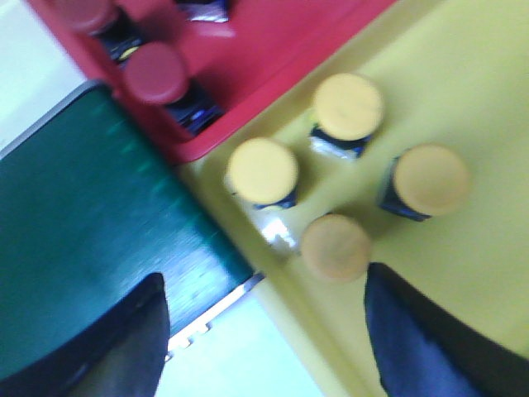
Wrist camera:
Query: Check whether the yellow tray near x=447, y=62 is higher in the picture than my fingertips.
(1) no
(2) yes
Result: (2) yes
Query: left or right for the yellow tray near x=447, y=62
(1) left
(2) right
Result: (2) right
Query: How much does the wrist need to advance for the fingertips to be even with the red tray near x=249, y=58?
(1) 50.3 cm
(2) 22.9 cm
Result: (2) 22.9 cm
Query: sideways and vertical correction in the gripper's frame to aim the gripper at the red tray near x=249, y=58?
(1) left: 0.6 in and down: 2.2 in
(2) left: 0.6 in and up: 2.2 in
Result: (2) left: 0.6 in and up: 2.2 in
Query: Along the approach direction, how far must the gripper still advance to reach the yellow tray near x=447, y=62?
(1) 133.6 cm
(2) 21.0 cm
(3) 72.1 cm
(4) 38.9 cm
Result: (2) 21.0 cm
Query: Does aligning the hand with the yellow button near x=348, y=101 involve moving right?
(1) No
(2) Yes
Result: (2) Yes
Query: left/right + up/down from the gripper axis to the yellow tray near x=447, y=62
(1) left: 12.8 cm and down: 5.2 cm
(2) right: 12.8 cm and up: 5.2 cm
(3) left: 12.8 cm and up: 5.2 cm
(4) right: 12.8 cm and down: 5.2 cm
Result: (2) right: 12.8 cm and up: 5.2 cm
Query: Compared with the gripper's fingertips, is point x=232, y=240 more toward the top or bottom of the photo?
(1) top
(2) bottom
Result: (1) top
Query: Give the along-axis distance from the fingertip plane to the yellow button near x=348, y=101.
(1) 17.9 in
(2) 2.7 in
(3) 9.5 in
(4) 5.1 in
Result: (4) 5.1 in
